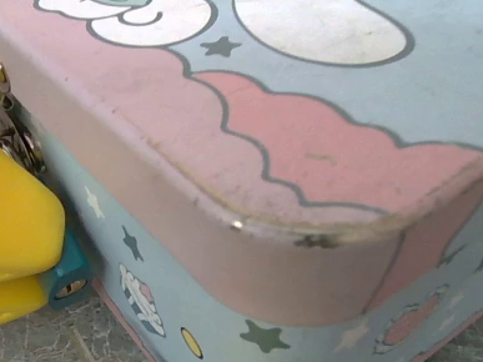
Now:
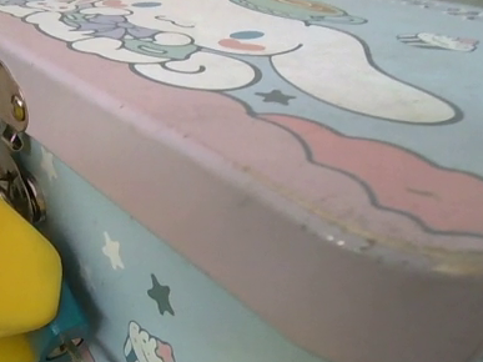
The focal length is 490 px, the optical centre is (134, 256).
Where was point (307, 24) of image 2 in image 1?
out of view
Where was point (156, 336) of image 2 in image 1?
moved
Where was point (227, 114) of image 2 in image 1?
moved
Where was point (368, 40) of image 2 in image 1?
out of view
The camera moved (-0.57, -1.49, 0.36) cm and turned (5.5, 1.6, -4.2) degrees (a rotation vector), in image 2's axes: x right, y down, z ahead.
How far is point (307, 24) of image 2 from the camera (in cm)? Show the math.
In image 1: out of view, so can't triangulate
Depth: about 10.5 cm
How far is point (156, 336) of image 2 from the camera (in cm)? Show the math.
In image 1: it moved, so can't triangulate
Depth: about 8.7 cm
